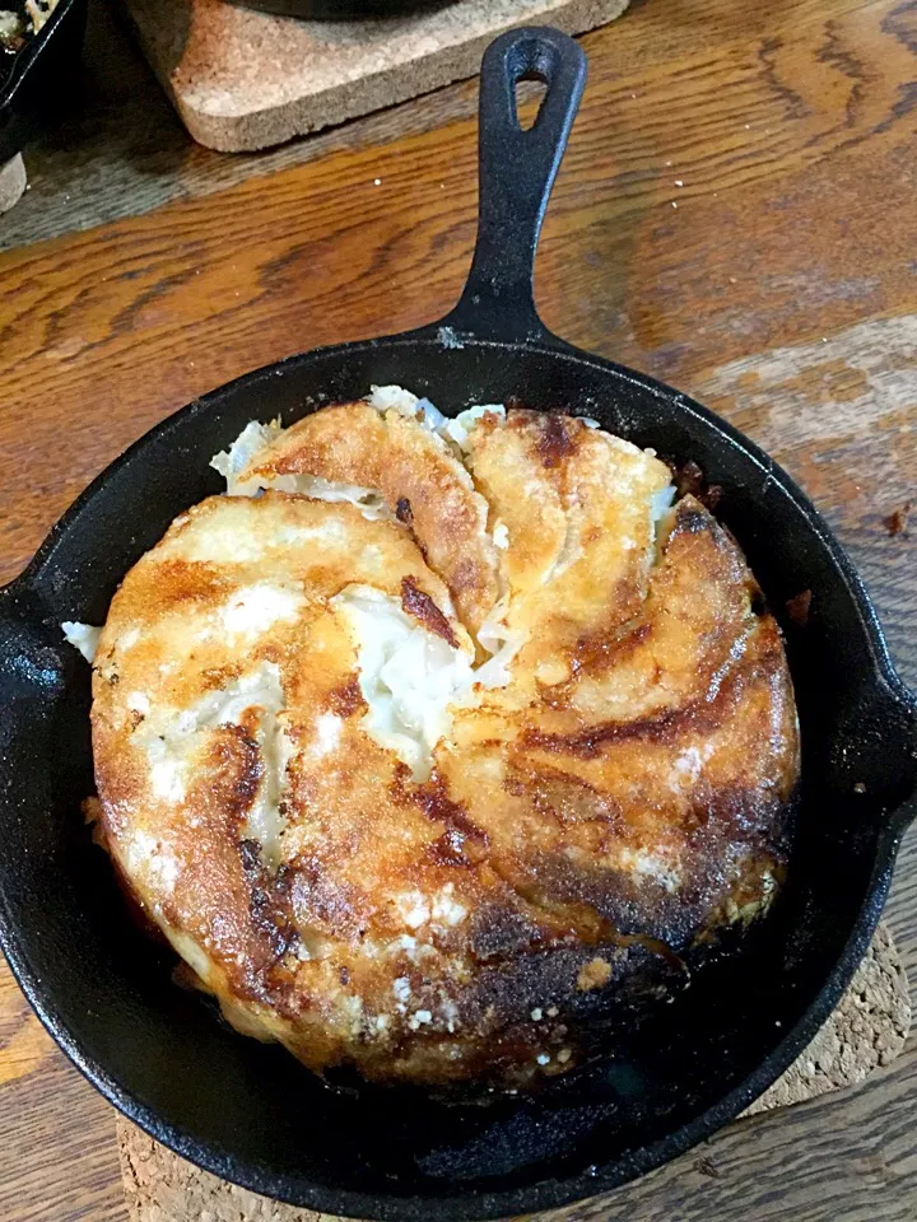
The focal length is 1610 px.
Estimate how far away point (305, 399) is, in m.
0.417
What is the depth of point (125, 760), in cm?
36.1
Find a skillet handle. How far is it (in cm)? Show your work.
Pixel: (515, 180)
Endpoints: (489, 337), (540, 29)
Size in the image = √((540 - 489)² + (337 - 29)²) = 312 px
True size ≈ 8.0 cm
Distance = focal length · true size / size in the image = 1610 · 8.0 / 312 = 41.3 cm
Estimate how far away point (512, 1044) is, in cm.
34.8
